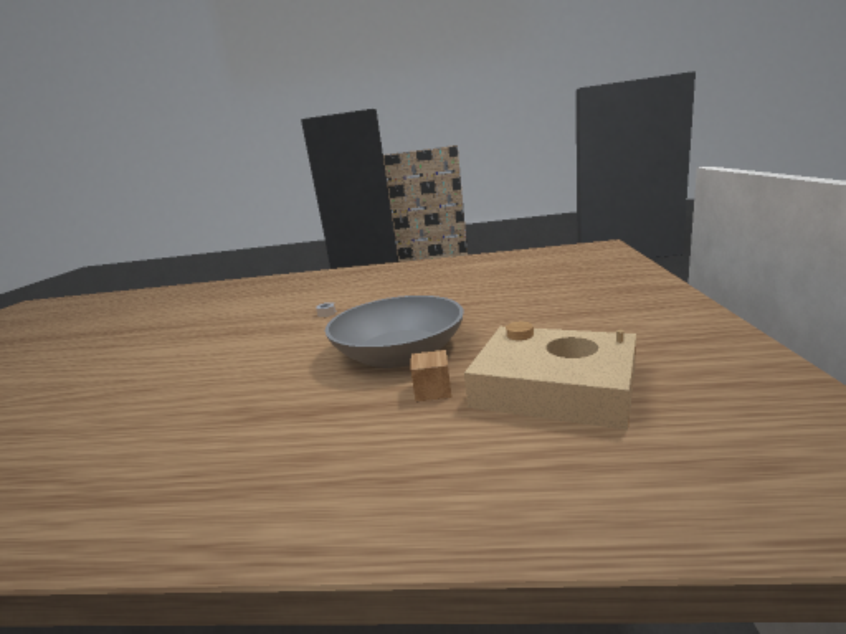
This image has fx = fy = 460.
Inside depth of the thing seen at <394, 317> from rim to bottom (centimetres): 3 centimeters
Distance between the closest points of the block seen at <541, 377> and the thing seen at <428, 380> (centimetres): 2 centimeters
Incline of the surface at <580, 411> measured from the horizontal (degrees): 90 deg
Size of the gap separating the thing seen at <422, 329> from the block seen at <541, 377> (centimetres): 4 centimeters
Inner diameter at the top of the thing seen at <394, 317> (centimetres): 15 centimeters
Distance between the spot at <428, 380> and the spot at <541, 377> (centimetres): 10 centimeters
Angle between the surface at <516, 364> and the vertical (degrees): 90 deg
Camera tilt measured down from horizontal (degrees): 20 deg
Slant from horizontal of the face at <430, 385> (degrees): 90 deg
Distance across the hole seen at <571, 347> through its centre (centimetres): 4 centimeters
